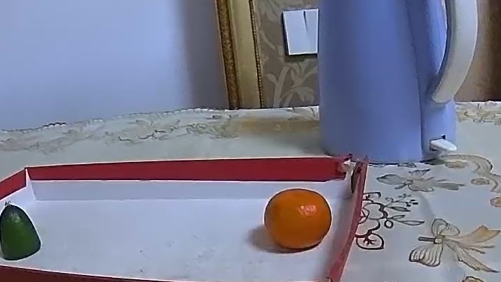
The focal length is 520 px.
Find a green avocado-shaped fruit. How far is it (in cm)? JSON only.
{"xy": [21, 240], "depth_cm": 37.1}
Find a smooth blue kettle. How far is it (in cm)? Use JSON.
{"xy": [396, 42], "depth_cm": 44.4}
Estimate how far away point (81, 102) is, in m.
1.126
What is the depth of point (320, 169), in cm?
40.2
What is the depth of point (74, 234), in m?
0.407
